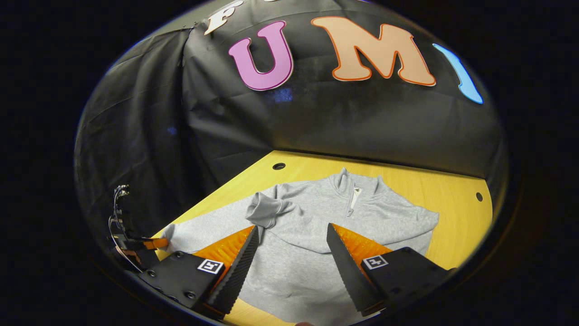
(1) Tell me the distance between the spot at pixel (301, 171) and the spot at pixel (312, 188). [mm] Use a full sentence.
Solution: The spot at pixel (312, 188) lies at a distance from the spot at pixel (301, 171) of about 135 mm.
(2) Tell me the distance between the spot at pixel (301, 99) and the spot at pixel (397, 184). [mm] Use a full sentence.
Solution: The spot at pixel (397, 184) lies at a distance from the spot at pixel (301, 99) of about 458 mm.
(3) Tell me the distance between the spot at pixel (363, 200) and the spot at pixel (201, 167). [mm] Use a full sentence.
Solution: The spot at pixel (201, 167) lies at a distance from the spot at pixel (363, 200) of about 899 mm.
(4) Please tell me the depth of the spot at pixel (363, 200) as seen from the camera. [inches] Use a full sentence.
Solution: From where the picture was taken, the spot at pixel (363, 200) is about 13.2 in away.
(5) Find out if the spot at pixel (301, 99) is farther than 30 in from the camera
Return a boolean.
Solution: False
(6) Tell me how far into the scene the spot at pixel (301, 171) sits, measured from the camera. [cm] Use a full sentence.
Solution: The spot at pixel (301, 171) sits 55.4 cm from the camera.
